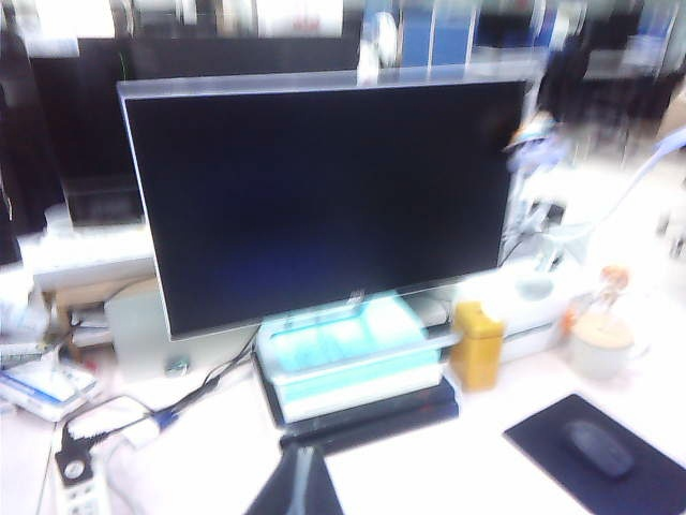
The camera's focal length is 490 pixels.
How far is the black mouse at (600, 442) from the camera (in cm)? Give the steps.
True size ≈ 5.7 cm
Opposite edges: (586, 461), (609, 432)
Size in pixels = √((609 - 586)² + (461 - 432)²) = 37 px
Depth = focal length · true size / size in pixels = 490 · 5.7 / 37 = 75.5 cm
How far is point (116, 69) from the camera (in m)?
0.835
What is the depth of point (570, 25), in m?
4.281
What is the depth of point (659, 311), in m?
1.045
